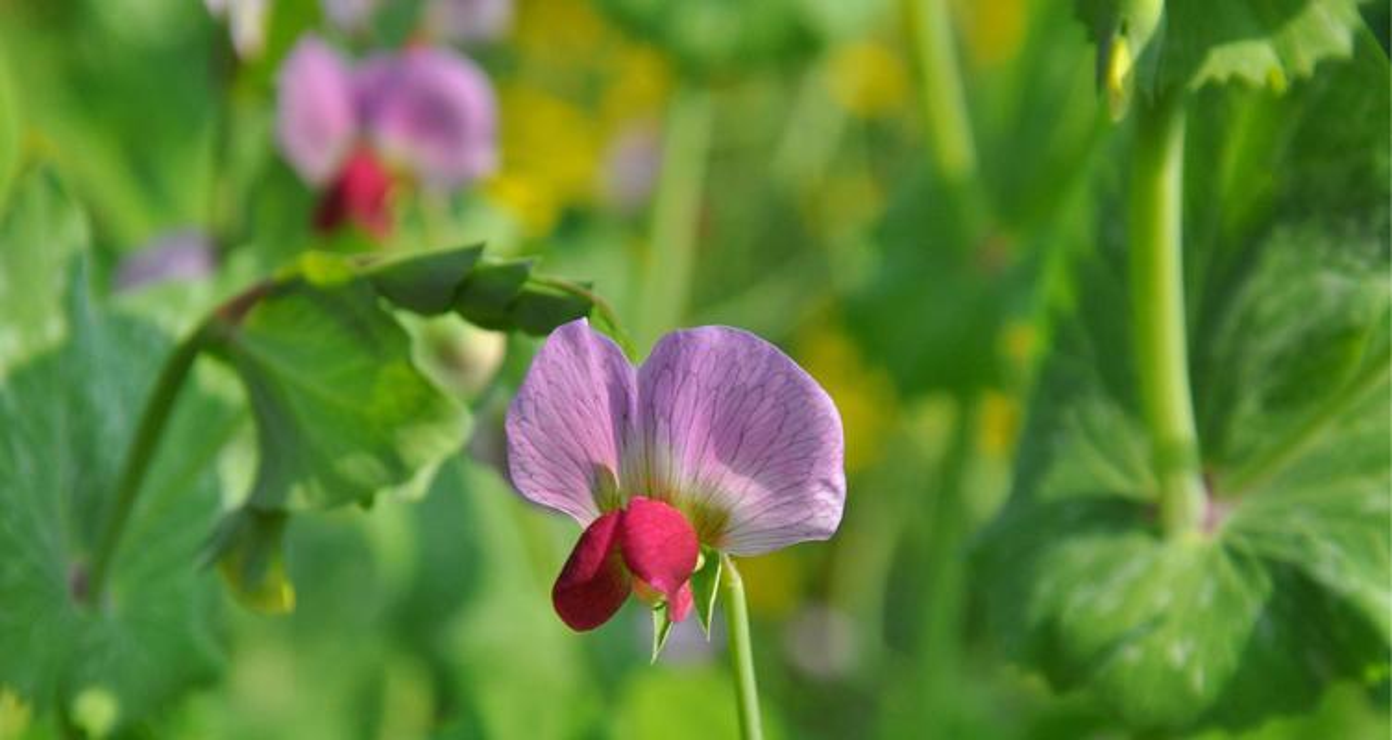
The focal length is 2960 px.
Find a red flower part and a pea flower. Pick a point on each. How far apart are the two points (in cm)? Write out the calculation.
Red flower part: pixel (625, 563), depth ~ 24.3 cm
Pea flower: pixel (670, 459), depth ~ 24.8 cm
Difference across the image ~ 0.9 cm
Depth difference = 24.8 - 24.3 = 0.5 cm
Straight-line distance = sqrt(difference across the image**2 + depth difference**2) = sqrt(0.9**2 + 0.5**2) = 1.0 cm
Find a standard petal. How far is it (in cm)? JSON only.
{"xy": [738, 441], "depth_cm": 24.4}
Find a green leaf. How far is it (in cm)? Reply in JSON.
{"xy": [324, 419], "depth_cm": 28.2}
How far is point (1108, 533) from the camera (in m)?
0.317
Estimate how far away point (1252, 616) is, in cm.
30.0
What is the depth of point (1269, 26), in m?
0.270
